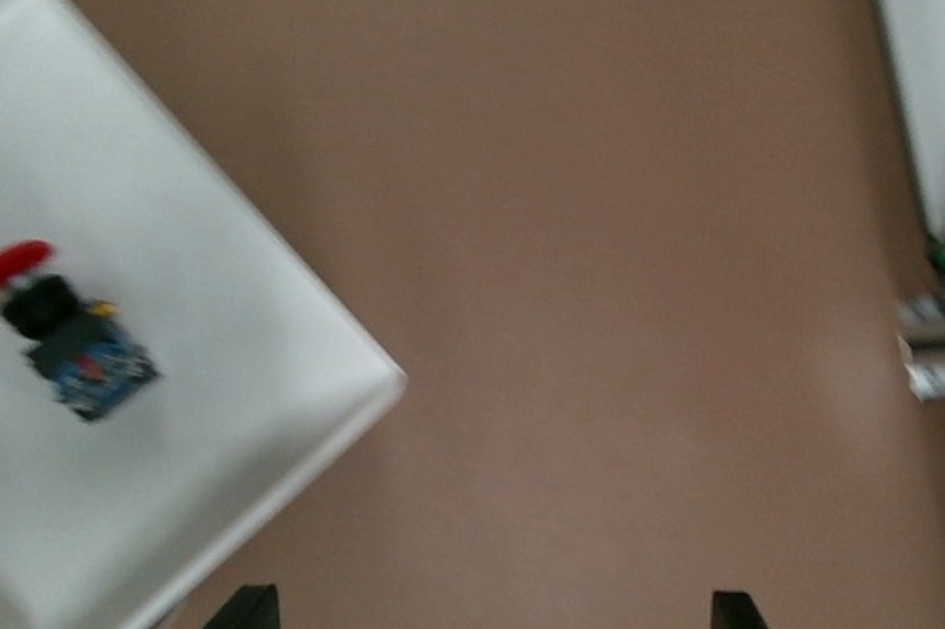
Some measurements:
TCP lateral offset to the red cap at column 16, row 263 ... 25.2 centimetres left
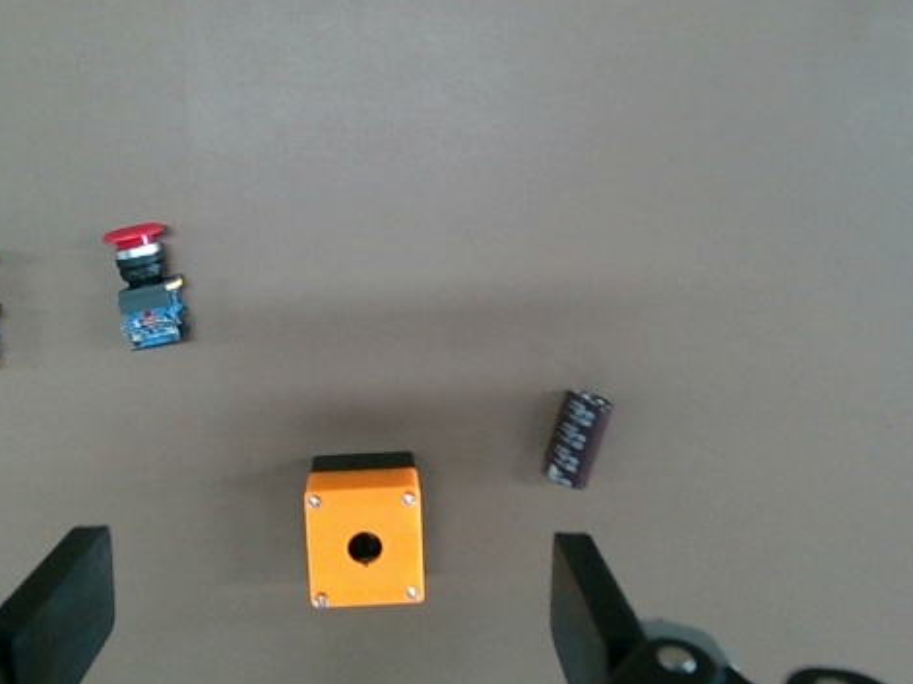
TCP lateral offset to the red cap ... 14.3 centimetres left
